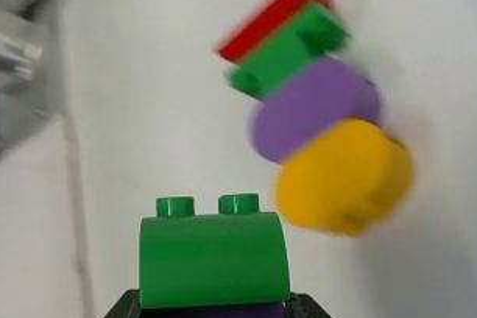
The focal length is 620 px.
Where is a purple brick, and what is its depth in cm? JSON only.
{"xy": [323, 95], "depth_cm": 29.7}
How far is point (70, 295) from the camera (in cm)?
43.6
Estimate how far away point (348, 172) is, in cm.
28.1
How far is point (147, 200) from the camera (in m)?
0.41
